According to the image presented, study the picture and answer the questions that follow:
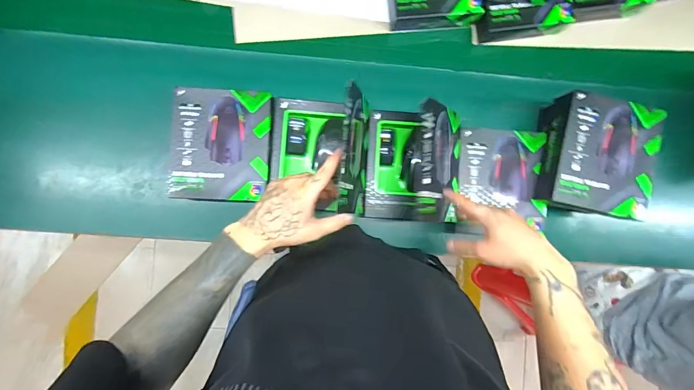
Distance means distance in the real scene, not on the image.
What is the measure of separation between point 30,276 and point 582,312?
65.53 inches

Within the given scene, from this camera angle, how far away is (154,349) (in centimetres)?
33.8

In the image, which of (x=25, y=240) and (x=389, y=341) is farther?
(x=25, y=240)

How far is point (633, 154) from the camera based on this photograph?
54.8cm

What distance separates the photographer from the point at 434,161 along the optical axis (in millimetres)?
507

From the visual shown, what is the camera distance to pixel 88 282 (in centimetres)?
136.2

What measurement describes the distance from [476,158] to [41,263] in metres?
1.531

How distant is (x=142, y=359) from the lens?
33.0 centimetres

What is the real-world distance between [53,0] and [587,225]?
1.115 m

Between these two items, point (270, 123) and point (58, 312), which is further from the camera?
point (58, 312)

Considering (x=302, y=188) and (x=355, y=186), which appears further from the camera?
(x=355, y=186)

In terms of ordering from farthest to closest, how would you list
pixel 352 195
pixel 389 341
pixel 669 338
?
pixel 669 338, pixel 352 195, pixel 389 341

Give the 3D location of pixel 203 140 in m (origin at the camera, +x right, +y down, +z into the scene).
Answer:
(-0.235, -0.089, 0.563)

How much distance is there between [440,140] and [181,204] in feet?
1.497

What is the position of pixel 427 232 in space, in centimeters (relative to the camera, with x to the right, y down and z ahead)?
(15.0, 7.1, 64.7)

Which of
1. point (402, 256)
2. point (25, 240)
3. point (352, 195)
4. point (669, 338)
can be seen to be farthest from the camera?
point (25, 240)

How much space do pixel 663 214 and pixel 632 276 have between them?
162 mm

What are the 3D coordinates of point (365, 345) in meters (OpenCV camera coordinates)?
(0.015, 0.123, 0.281)

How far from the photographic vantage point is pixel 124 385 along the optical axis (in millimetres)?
302

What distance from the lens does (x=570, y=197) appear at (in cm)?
53.6

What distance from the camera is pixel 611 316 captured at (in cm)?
80.7

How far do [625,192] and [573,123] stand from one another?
0.141m

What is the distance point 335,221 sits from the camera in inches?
17.26
